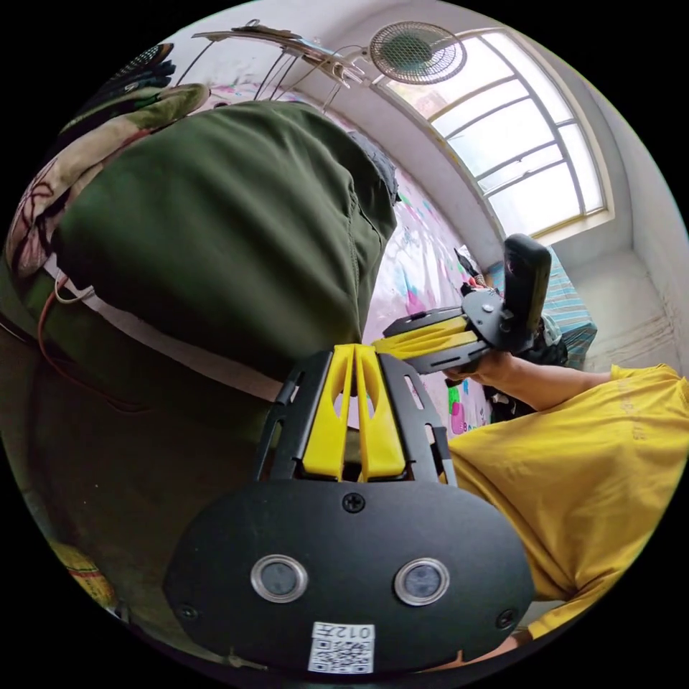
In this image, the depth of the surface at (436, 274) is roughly 100.0 cm.
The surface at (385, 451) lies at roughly 6.6 cm from the camera.
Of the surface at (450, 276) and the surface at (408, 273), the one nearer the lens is the surface at (408, 273).
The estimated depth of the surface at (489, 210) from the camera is 175.8 cm.
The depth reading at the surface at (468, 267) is 168.9 cm.
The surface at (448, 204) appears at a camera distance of 185.3 cm.
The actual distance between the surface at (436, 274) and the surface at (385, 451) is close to 114.5 cm.
